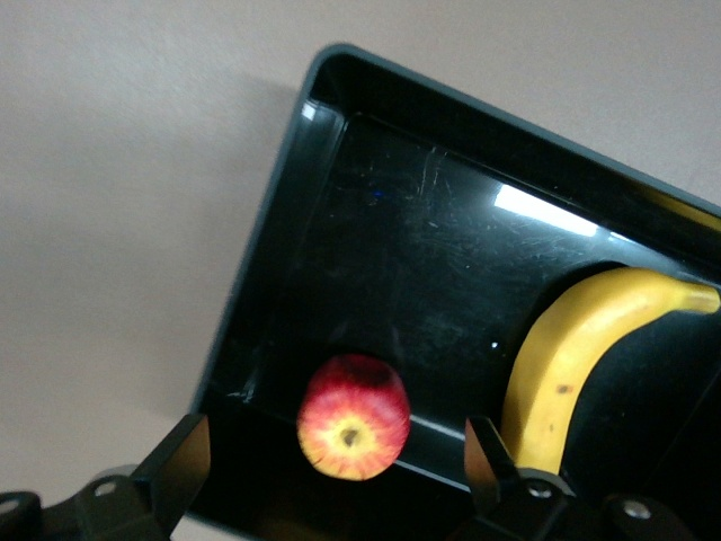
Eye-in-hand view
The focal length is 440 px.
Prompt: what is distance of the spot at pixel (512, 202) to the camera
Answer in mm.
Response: ~280 millimetres.

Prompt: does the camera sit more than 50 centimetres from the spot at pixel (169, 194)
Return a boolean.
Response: False

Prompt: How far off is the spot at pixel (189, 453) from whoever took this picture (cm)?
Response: ~13.5 centimetres.

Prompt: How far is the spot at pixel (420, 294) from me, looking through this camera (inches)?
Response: ~11.6 inches.

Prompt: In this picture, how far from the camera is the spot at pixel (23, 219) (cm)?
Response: ~29.9 centimetres.

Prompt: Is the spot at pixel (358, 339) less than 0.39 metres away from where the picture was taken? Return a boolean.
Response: True

